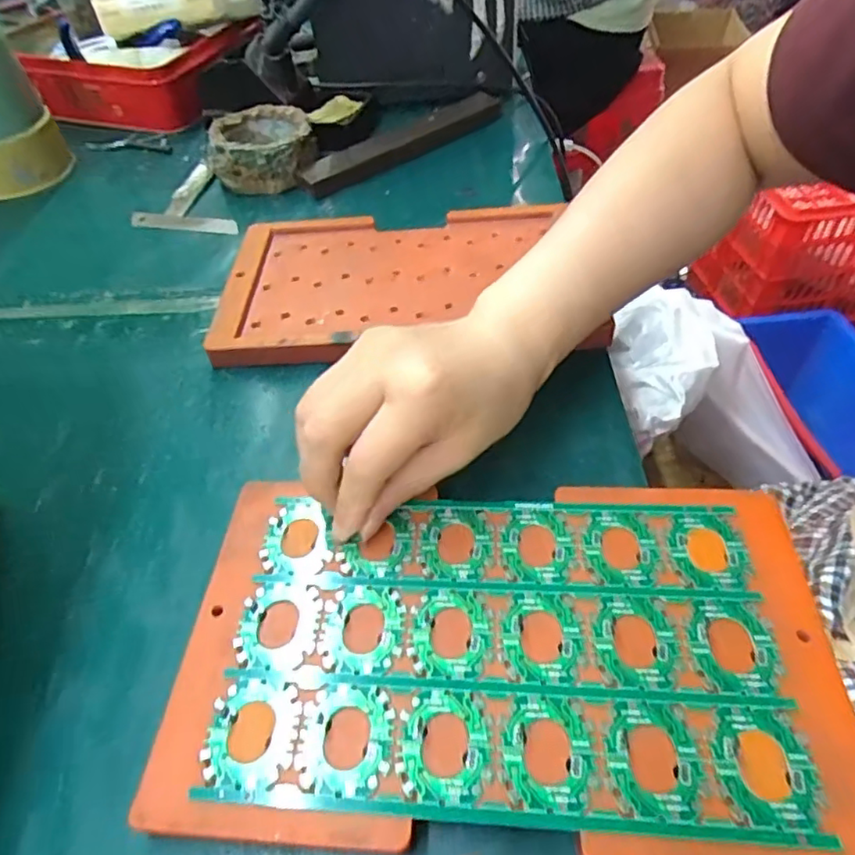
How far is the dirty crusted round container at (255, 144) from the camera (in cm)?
50.1
